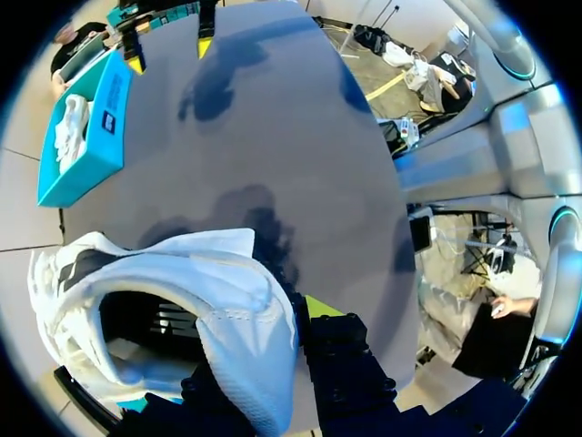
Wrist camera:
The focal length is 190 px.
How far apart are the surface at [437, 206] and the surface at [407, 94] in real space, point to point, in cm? 152.8
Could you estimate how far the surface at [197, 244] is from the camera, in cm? 10.6
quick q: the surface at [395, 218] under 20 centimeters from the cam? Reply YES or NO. NO
